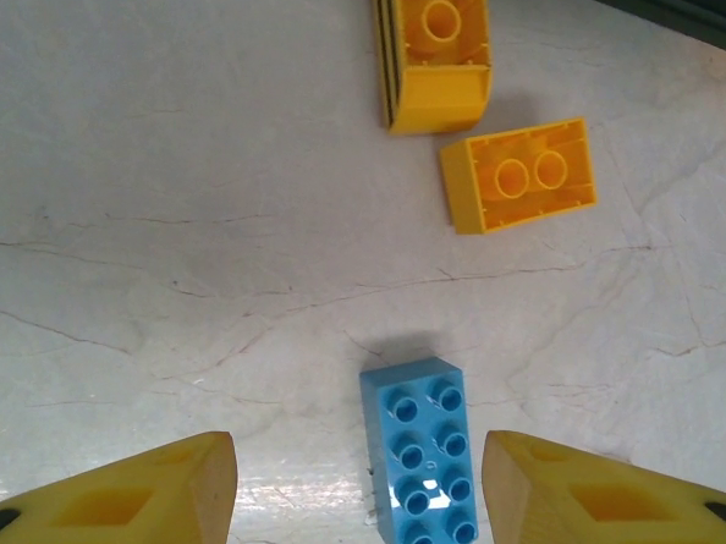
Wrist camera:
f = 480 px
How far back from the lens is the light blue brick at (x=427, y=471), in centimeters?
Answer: The light blue brick at (x=427, y=471) sits about 16.1 cm away.
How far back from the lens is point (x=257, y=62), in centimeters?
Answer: Point (x=257, y=62) sits about 15.6 cm away.
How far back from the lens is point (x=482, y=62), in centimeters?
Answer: Point (x=482, y=62) sits about 15.6 cm away.
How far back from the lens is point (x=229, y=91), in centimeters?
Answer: Point (x=229, y=91) sits about 15.4 cm away.
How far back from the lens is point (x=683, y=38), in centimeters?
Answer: Point (x=683, y=38) sits about 20.9 cm away.
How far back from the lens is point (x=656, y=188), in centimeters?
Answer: Point (x=656, y=188) sits about 21.0 cm away.
